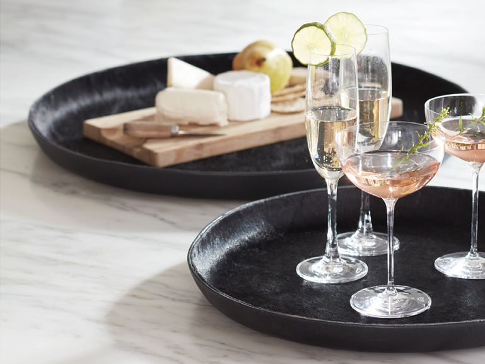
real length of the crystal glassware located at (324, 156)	0.2 m
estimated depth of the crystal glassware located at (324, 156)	1.3 m
